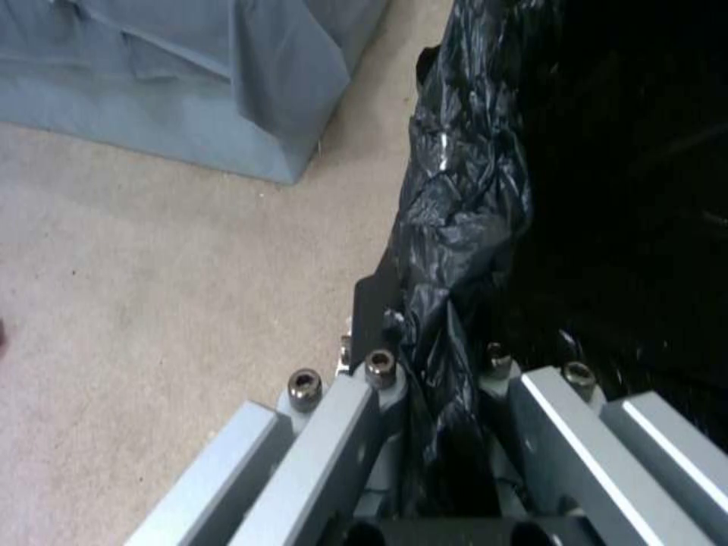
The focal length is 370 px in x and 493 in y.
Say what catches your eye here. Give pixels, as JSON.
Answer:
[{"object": "crumpled black liner", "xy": [462, 228]}]

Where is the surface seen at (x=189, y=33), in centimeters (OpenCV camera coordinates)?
(-22.5, -24.2, 48.6)

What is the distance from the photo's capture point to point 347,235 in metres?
0.592

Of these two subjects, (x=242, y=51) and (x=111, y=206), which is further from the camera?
(x=111, y=206)

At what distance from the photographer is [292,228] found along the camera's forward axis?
24.40 inches

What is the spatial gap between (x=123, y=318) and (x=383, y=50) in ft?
2.049

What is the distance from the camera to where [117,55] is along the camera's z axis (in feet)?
1.828

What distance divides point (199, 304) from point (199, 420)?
148 mm

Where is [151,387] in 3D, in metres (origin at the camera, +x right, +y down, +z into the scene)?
(-0.308, 0.120, 0.544)

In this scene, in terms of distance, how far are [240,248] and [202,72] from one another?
0.208 m

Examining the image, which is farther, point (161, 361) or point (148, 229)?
point (148, 229)

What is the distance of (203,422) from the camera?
1.650 feet

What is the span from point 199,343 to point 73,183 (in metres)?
0.511

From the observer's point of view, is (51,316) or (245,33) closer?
(245,33)

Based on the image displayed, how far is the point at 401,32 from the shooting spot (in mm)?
794

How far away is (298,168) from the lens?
2.130ft

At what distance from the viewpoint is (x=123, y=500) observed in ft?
1.568

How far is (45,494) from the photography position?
1.658ft
